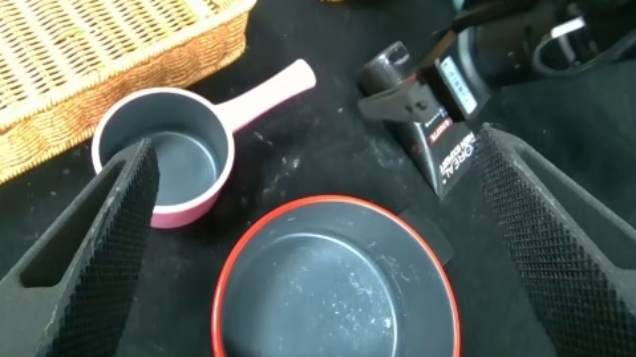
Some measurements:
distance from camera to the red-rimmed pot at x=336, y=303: 0.316 metres
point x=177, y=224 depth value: 0.289 metres
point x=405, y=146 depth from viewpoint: 0.376 metres
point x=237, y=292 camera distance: 0.296 metres
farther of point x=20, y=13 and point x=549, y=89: point x=549, y=89
